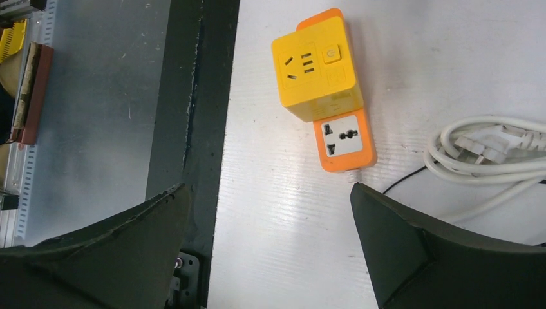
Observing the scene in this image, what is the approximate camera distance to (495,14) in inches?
9.32

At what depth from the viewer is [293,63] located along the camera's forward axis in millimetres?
216

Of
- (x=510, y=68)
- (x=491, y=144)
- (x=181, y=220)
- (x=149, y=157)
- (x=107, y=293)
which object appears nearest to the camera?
(x=107, y=293)

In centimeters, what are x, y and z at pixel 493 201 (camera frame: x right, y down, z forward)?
(18.0, 3.7, 22.5)

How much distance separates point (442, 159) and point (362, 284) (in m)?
0.137

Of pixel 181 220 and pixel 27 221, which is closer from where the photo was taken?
pixel 181 220

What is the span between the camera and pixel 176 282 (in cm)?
36.7

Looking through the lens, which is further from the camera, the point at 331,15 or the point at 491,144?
the point at 331,15

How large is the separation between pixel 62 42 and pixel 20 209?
34.5 centimetres

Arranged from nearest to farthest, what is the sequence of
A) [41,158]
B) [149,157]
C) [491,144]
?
[491,144] → [149,157] → [41,158]

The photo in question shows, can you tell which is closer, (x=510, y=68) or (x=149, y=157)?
(x=510, y=68)

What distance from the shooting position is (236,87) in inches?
13.71

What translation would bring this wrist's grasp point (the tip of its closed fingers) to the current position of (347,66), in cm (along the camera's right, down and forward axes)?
(5.4, -8.3, 5.0)

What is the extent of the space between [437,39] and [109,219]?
0.293 meters

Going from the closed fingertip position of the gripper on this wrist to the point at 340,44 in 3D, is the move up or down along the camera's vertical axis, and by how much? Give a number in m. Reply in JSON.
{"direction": "up", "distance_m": 0.100}

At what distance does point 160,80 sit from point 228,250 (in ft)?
0.860

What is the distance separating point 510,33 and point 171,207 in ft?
0.968

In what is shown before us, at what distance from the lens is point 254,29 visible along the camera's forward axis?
1.127ft

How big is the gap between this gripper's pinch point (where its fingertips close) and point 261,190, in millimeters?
174

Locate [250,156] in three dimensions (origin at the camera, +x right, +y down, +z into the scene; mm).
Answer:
(-27, 0, 332)

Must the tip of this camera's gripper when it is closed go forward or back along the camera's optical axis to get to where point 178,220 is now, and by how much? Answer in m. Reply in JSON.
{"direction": "back", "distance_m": 0.018}

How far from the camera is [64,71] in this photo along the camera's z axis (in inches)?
20.79

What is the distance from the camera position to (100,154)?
1.503ft

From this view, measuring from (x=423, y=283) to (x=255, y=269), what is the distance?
0.262m

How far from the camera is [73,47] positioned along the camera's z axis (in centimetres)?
52.1

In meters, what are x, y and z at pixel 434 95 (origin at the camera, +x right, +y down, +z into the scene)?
(0.147, -0.056, 0.252)

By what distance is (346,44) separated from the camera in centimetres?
20.0
